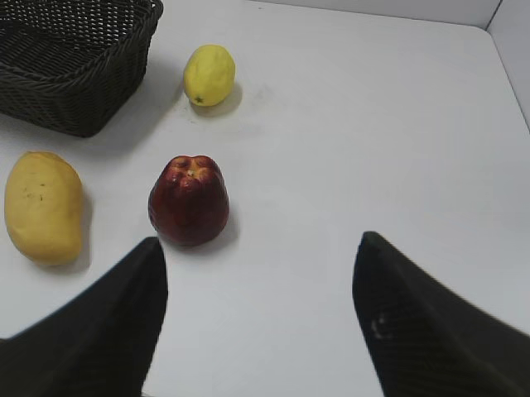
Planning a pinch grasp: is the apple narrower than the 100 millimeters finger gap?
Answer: yes
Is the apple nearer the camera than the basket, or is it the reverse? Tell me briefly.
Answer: The apple is closer to the camera.
